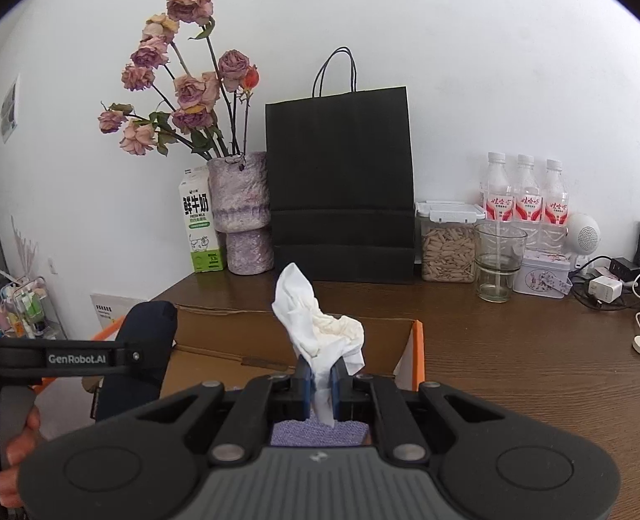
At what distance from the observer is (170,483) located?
0.039 m

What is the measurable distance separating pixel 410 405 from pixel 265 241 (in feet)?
1.828

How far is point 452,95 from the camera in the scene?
0.482 meters

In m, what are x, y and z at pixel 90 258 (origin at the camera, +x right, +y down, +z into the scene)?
(-0.902, -0.027, 0.972)

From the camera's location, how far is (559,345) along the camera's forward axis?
0.293 metres

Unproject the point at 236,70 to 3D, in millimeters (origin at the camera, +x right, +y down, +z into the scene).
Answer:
(-130, -306, 411)

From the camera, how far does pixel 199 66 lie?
0.604m

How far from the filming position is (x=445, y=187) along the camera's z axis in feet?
1.794

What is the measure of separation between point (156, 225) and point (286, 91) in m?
0.522

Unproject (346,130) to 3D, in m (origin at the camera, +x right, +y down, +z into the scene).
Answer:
(0.042, -0.213, 0.474)

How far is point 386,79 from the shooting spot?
1.675 feet

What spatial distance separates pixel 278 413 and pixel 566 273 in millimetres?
521

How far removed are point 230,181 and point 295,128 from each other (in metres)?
0.154

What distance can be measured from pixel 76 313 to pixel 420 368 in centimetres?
162.4

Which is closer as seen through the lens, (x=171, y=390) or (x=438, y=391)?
(x=438, y=391)

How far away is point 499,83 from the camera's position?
44.1 cm

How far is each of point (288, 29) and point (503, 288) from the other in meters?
0.650

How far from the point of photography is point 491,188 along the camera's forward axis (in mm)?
477

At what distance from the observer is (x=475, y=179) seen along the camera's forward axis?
52.2 cm

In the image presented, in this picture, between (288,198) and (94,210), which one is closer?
(288,198)

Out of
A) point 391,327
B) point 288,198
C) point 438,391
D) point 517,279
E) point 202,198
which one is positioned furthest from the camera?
point 202,198

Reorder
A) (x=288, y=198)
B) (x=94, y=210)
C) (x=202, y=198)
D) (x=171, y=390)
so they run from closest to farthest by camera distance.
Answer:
(x=171, y=390) → (x=288, y=198) → (x=202, y=198) → (x=94, y=210)

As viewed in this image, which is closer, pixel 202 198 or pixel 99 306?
pixel 202 198
